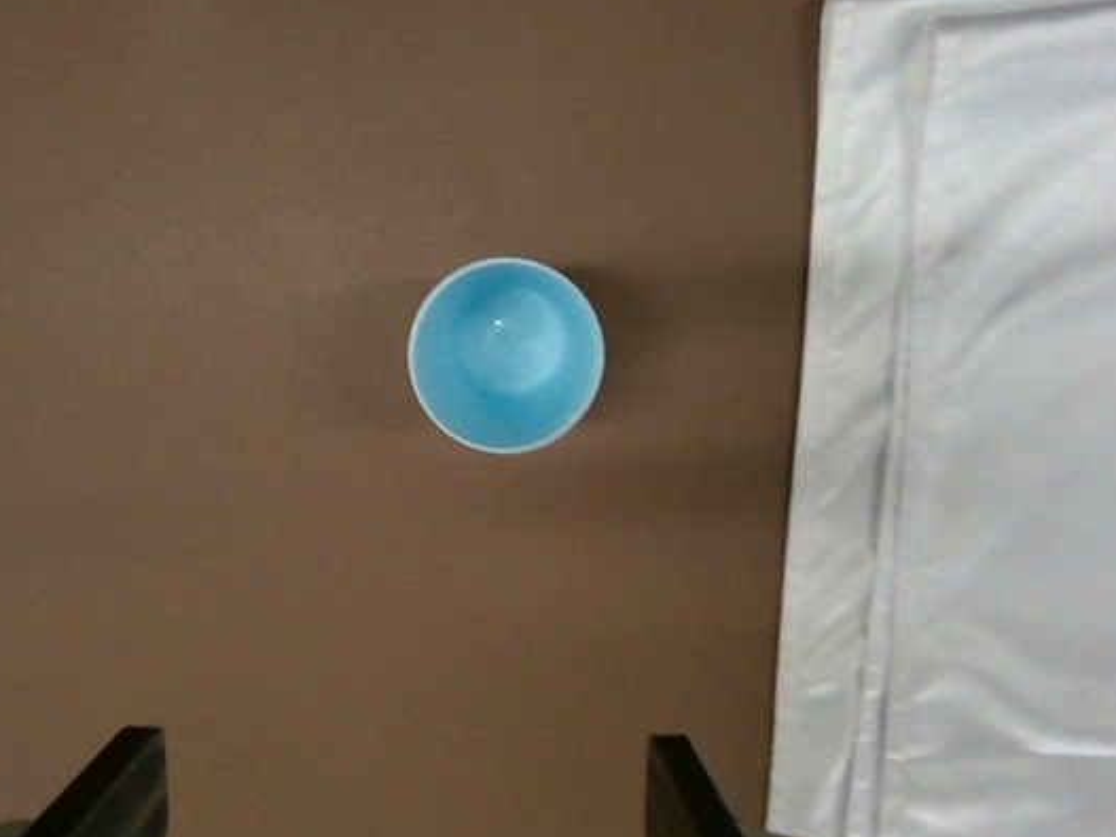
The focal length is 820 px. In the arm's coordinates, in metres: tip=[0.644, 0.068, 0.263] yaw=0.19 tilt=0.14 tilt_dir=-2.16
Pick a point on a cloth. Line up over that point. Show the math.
Cloth: pixel (954, 719)
Spot straight below the gripper: (491, 487)
Error right in the picture ≈ 0.238 m
Error up in the picture ≈ -0.123 m
Picture right, in the arm's axes = (cos(yaw), sin(yaw)) = (cos(0.19), sin(0.19)) = (0.982, 0.189)
Picture up, in the arm's axes = (-sin(yaw), cos(yaw)) = (-0.189, 0.982)
Move = error right · picture right + error up · picture up = 0.238 · (0.982, 0.189) + (-0.123) · (-0.189, 0.982) = (0.257, -0.076) m
New position = tip + move = (0.644, 0.068) + (0.257, -0.076) = (0.901, -0.008) m
Length of the move = √(0.257² + (-0.076)²) = 0.268 m
Lined up to begin with (within 0.02 m)? 0.268 ≥ 0.02, so no
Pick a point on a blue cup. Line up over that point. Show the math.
Blue cup: pixel (507, 337)
Spot straight below the gripper: (491, 487)
Error right in the picture ≈ 0.008 m
Error up in the picture ≈ 0.076 m
Picture right, in the arm's axes = (cos(yaw), sin(yaw)) = (cos(0.19), sin(0.19)) = (0.982, 0.189)
Picture up, in the arm's axes = (-sin(yaw), cos(yaw)) = (-0.189, 0.982)
Move = error right · picture right + error up · picture up = 0.008 · (0.982, 0.189) + 0.076 · (-0.189, 0.982) = (-0.007, 0.076) m
New position = tip + move = (0.644, 0.068) + (-0.007, 0.076) = (0.637, 0.144) m
Length of the move = √((-0.007)² + 0.076²) = 0.076 m
Lined up to begin with (within 0.02 m)? 0.076 ≥ 0.02, so no
